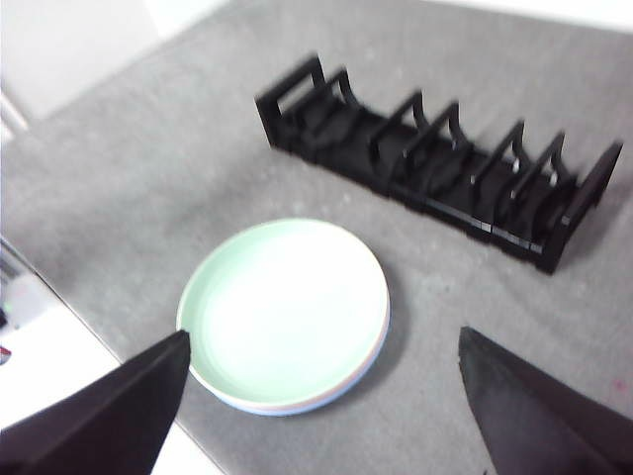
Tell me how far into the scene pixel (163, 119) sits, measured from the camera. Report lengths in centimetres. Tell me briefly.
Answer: Pixel (163, 119) has a depth from the camera of 73.7 centimetres.
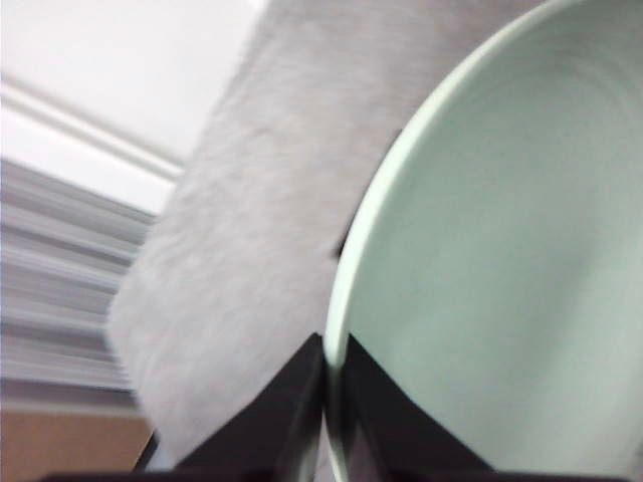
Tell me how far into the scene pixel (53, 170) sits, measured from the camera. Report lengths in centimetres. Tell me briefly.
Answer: Pixel (53, 170) has a depth from the camera of 124.2 centimetres.
